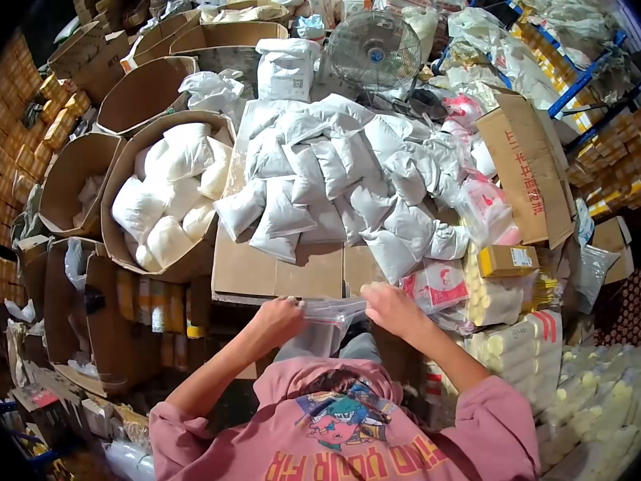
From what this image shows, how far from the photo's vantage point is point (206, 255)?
89.6cm

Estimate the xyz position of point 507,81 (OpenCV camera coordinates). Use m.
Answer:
(1.287, -1.102, 1.063)

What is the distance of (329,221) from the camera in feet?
2.805

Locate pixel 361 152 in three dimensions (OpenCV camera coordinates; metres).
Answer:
(0.151, -0.324, 0.862)

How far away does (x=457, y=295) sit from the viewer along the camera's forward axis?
875 mm

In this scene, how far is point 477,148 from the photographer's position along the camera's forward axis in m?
1.043

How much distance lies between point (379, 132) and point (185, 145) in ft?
2.840

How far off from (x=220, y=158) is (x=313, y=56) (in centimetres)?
64.3

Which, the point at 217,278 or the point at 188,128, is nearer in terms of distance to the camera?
the point at 217,278

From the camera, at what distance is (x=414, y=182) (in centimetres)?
83.5

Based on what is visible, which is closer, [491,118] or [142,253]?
[491,118]

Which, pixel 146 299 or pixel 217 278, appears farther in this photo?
pixel 146 299

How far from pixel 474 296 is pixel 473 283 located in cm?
5.1

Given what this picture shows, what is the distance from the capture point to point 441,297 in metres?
0.877

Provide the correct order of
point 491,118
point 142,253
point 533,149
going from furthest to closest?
point 142,253, point 491,118, point 533,149

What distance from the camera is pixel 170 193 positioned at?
0.963 meters

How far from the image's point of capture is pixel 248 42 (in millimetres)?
1579

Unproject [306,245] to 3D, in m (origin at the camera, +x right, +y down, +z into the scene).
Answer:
(-0.048, 0.016, 0.860)

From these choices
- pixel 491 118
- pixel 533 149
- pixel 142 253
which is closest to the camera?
pixel 533 149

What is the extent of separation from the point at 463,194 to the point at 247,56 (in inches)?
60.02

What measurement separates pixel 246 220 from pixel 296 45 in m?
0.750

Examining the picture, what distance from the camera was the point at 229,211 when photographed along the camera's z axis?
81.8cm

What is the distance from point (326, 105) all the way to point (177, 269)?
2.812 feet
